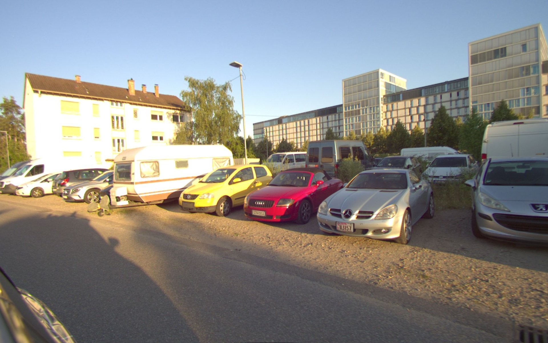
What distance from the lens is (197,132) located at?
102 ft

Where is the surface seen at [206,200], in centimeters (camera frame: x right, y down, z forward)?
(-188, 87, 841)

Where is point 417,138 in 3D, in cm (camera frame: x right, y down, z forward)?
(3923, -827, 7559)

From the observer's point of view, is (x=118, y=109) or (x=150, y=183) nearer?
(x=150, y=183)

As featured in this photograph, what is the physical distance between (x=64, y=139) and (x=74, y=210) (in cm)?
2505

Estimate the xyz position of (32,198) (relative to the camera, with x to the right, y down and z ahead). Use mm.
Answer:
(-15104, 1724, 18129)

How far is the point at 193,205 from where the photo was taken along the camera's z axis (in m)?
8.52

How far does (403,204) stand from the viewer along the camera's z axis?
5.15m

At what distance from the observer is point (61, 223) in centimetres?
882

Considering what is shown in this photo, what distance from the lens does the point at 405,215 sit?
16.3 feet

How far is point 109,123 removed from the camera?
34.8m

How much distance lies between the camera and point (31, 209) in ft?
41.4

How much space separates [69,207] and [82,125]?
80.6 feet

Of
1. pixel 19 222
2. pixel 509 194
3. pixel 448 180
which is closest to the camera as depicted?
pixel 509 194

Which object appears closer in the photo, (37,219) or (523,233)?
(523,233)

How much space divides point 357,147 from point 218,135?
66.0 feet

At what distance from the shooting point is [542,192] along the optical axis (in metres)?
4.65

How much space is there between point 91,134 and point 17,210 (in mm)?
24150

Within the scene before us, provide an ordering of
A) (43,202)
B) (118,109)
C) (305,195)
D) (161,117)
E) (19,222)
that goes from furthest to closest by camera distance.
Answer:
(161,117) > (118,109) > (43,202) > (19,222) > (305,195)

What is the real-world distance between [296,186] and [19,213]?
1130 centimetres

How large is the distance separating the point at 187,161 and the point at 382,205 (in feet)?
27.3

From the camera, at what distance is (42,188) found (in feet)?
59.4

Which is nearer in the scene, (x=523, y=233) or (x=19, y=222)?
(x=523, y=233)
